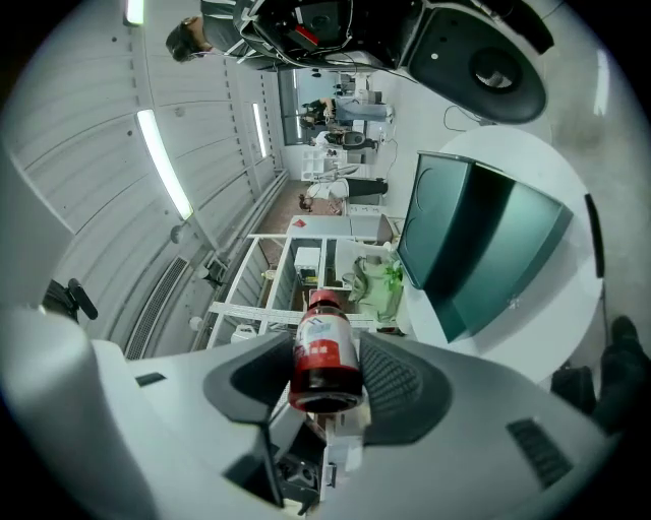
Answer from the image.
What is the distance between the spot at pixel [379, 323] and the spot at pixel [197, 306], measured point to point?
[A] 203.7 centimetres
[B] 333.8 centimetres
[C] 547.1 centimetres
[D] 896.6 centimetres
A
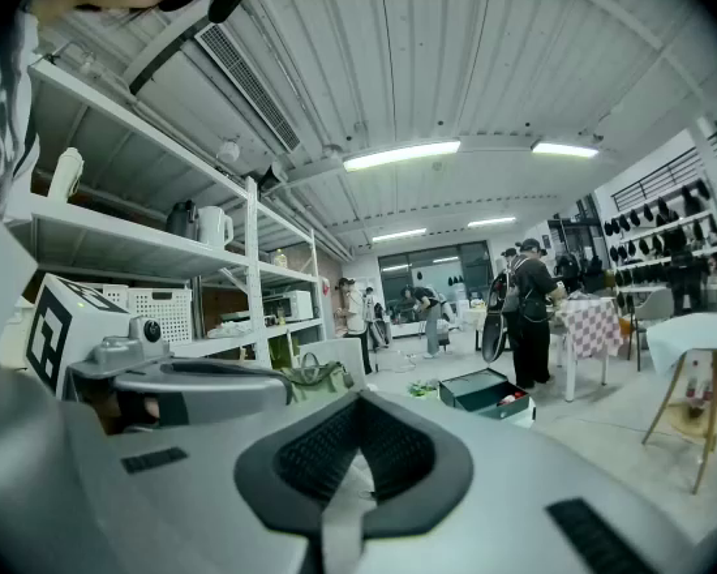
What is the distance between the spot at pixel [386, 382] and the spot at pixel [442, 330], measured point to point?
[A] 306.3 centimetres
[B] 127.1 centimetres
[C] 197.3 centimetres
C
